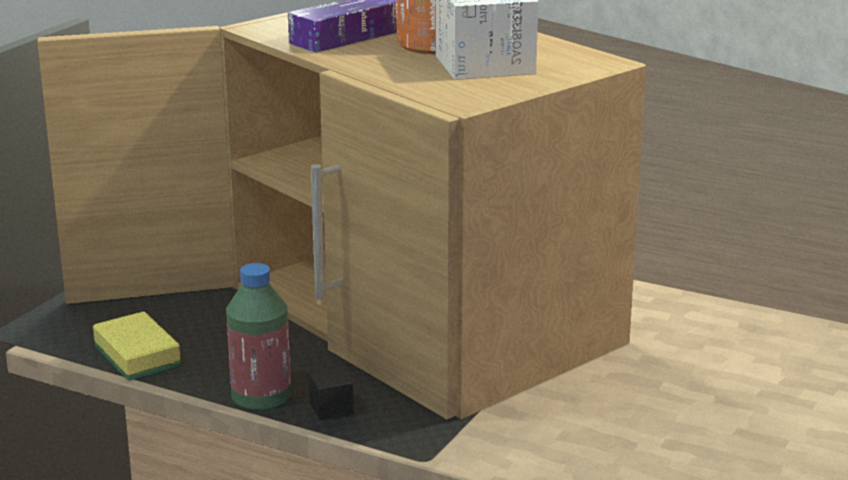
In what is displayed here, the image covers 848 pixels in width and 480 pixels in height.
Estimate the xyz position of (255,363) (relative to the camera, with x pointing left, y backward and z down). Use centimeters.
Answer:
(17.5, -156.5, 12.8)

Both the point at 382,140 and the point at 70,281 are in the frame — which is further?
the point at 70,281

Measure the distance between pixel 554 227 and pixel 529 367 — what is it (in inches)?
6.22

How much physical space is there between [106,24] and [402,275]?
3731mm

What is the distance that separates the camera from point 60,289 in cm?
220.7

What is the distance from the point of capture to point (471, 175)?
1.465 m

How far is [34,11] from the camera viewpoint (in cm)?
484.3

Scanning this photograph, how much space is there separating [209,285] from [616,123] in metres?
0.562

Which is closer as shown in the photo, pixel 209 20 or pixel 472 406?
pixel 472 406

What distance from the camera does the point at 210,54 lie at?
5.679 ft

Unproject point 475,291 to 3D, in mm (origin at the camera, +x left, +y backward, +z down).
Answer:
(-52, -1521, 52)

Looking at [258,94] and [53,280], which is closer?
[258,94]

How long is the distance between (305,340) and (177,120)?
29.7cm

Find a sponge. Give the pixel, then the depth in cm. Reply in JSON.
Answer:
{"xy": [136, 345], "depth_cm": 165.9}

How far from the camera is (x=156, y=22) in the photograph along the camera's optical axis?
5.200 meters

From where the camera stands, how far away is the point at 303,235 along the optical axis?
6.217ft

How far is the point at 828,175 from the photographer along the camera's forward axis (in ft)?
13.557

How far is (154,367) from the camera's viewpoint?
1.655 meters
